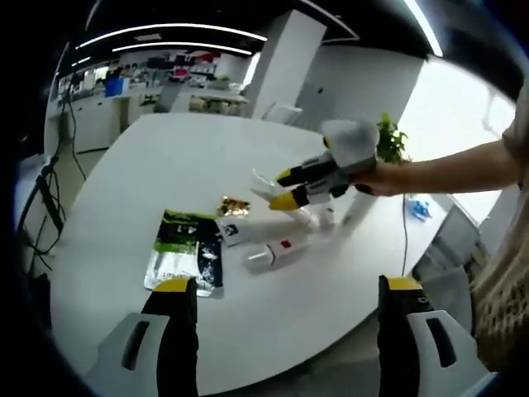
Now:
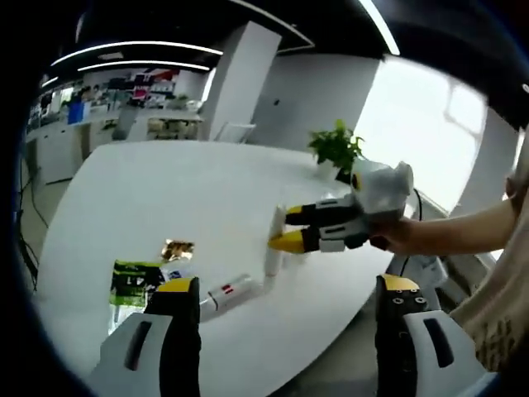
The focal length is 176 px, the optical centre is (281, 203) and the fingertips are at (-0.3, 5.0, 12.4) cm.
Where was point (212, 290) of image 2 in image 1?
[271, 244]
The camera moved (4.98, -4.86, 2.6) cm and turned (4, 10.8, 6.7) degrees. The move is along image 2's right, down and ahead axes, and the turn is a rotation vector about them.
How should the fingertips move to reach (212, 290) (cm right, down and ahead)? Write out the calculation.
Match in image 1: (271, 244)
Lens distortion: too large to triangulate
Depth by eye ≈ 23.2 cm
Right of the camera ≈ -10.7 cm
Down from the camera ≈ 13.4 cm
Offset = (right, down, depth) − fingertips = (-10.7, 13.4, 23.2) − (-0.3, 5.0, 12.4) = (-10.4, 8.4, 10.8) cm
If I closed now, would that point be between the fingertips? no
